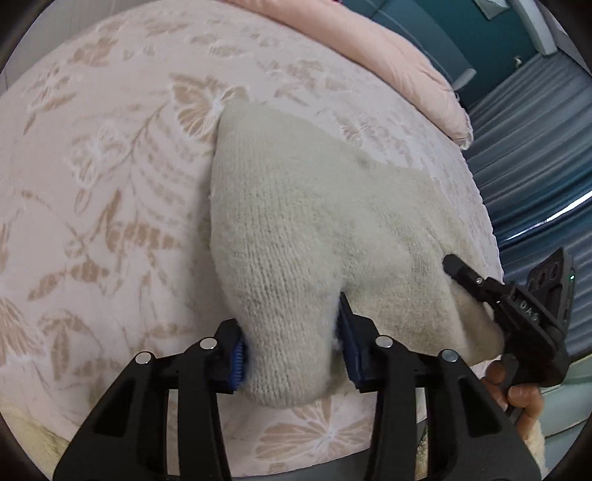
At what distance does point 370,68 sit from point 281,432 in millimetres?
1069

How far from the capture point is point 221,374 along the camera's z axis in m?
0.07

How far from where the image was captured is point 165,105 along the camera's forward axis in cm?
18.7

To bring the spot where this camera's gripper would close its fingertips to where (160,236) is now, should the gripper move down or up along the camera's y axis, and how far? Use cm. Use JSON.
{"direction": "up", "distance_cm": 3.8}

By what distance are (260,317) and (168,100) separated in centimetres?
25.0

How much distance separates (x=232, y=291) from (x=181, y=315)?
0.07 metres

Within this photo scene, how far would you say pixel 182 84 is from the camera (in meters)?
0.21

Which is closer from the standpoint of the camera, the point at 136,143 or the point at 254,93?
the point at 136,143

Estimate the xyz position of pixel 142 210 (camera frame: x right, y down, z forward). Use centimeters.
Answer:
(-11.7, -2.3, 14.6)

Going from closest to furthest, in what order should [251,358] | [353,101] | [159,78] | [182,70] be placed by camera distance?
[251,358]
[159,78]
[182,70]
[353,101]

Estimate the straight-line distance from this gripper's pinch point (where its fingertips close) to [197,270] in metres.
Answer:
0.08

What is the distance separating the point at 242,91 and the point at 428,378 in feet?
1.14

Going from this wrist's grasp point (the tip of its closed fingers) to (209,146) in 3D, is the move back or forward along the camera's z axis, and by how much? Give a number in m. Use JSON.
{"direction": "forward", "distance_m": 0.071}

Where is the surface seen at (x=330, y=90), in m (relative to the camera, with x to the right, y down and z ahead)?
(0.075, -0.318, 0.404)

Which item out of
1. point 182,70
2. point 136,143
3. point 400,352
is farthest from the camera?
point 182,70

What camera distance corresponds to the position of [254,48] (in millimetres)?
332

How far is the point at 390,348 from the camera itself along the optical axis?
7.3 centimetres

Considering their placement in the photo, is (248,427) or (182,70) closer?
(248,427)

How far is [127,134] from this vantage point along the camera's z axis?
0.504 ft

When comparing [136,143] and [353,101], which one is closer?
[136,143]

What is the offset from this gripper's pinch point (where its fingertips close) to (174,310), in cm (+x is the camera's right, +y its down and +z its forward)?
(-8.3, 1.3, 0.5)

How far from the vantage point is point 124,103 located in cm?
15.8

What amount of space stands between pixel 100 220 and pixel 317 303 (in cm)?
16.3

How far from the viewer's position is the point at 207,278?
15.8cm

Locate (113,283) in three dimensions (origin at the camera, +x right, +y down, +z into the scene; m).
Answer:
(-0.124, 0.029, 0.117)

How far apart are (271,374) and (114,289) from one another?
0.12m

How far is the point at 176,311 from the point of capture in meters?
0.14
